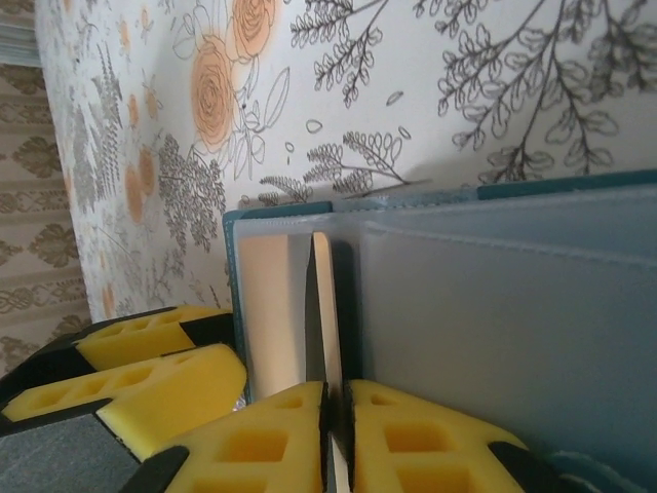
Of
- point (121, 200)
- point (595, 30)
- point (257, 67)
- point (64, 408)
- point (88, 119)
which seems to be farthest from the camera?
point (88, 119)

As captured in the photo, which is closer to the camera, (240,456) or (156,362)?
(240,456)

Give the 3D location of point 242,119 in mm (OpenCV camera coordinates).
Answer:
(-31, -44, 140)

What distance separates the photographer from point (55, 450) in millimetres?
101

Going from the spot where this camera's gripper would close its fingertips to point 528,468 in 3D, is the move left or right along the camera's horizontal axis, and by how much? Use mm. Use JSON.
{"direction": "right", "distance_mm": 26}

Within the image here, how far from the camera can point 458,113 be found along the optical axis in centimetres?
7.5

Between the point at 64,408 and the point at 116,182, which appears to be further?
the point at 116,182

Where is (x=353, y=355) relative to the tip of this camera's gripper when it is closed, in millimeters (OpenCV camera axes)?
(4, -9, 2)

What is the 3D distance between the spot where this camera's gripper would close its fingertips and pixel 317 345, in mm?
13

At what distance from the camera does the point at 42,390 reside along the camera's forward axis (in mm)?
119

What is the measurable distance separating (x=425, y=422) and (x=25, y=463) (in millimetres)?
101

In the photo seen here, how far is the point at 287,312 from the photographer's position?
0.370 ft

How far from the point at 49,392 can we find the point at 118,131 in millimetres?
215

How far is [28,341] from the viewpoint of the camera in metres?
0.549

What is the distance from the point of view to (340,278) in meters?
0.097

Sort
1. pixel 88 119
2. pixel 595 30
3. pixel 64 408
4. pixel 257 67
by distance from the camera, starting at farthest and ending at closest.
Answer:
pixel 88 119 → pixel 257 67 → pixel 64 408 → pixel 595 30

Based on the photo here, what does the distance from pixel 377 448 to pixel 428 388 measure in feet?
0.071

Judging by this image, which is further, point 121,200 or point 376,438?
point 121,200

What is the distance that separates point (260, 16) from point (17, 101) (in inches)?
27.37

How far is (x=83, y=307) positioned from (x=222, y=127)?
0.570 m

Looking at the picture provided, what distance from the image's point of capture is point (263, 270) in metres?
0.121

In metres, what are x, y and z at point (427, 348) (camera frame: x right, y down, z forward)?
(0.019, 0.020, 0.078)

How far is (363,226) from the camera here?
89 millimetres

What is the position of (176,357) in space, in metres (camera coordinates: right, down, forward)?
(-0.048, 0.035, 0.124)

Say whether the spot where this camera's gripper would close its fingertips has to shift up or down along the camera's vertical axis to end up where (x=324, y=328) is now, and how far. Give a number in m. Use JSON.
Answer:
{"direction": "up", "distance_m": 0.017}

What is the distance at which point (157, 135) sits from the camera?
215mm

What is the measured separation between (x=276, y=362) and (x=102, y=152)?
0.299 m
